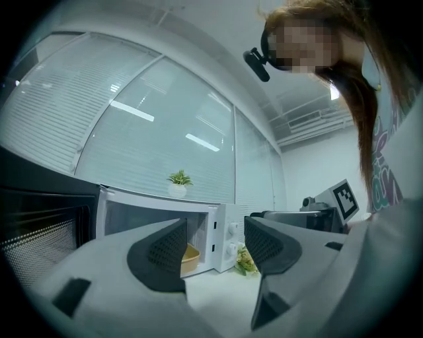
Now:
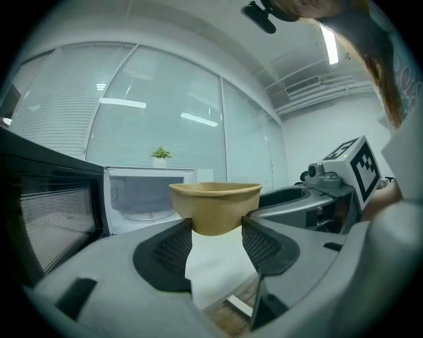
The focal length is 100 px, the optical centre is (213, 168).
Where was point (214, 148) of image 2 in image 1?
[224, 176]
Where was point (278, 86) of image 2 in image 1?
[281, 119]
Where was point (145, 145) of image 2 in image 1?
[153, 162]
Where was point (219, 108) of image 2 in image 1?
[231, 135]
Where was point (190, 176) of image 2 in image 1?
[215, 212]
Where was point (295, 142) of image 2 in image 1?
[294, 173]
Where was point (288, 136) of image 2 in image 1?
[287, 167]
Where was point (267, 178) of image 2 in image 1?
[269, 208]
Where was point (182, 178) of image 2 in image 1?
[204, 214]
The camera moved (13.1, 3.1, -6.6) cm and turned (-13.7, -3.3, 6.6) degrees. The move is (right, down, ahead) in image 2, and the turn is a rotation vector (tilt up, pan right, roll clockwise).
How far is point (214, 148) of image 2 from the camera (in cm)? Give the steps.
Match in image 1: (224, 176)
Lens distortion: small
Corrected for the turn = (224, 176) rotated by (13.7, 3.3, -6.6) degrees = (230, 150)
Parallax in x = 230 - 214 = 16 px
Pixels from centre = 230 - 213 = 17 px
Depth = (focal length × move right - pixels from centre × move ahead) / parallax = (100 × 13.1 - 17 × (-6.6)) / 16 = (1310 - (-112.2)) / 16 = 1422.2 / 16 = 88.9 cm
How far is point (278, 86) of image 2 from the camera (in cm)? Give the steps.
Match in image 1: (281, 119)
Lens distortion: too large to triangulate
Depth ≈ 192.0 cm
